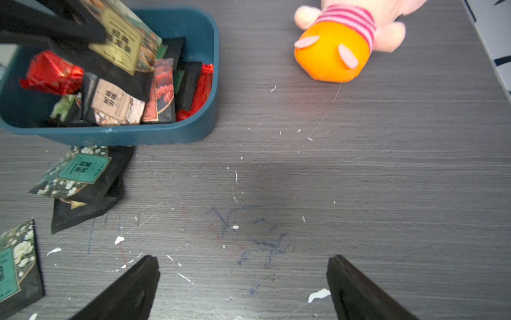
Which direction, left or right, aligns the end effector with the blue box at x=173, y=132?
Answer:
The blue box at x=173, y=132? left.
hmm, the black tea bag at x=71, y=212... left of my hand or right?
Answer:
left
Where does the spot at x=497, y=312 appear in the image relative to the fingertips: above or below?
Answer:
In the image, the spot at x=497, y=312 is below the fingertips.
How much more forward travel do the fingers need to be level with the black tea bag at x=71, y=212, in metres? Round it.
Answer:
0.09 m.
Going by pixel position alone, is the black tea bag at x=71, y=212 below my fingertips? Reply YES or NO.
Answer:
NO.
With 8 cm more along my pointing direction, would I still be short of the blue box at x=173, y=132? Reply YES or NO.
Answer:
YES.
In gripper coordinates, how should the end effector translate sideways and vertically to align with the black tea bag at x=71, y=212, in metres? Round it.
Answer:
It's 0.20 m left and 0.05 m down.
